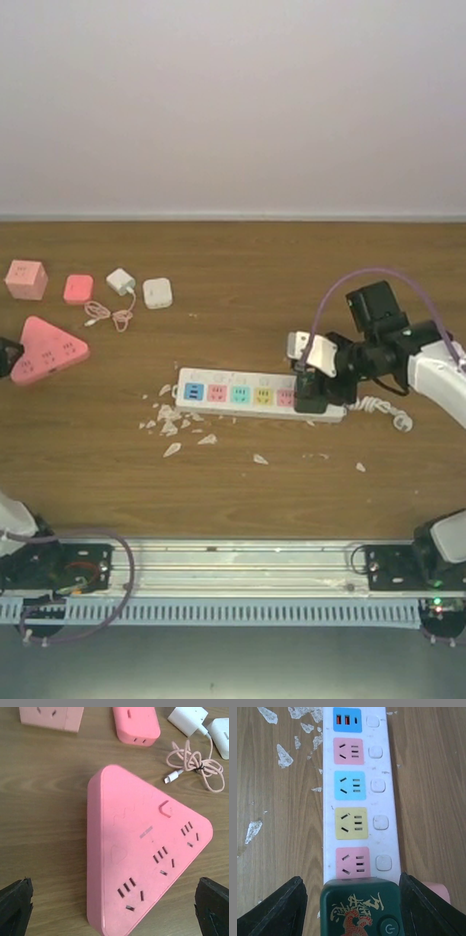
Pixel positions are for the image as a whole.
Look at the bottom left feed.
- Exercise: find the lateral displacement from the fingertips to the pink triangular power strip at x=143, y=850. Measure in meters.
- 0.025 meters to the right.
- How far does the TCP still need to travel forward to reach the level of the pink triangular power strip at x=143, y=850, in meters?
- 0.058 meters.
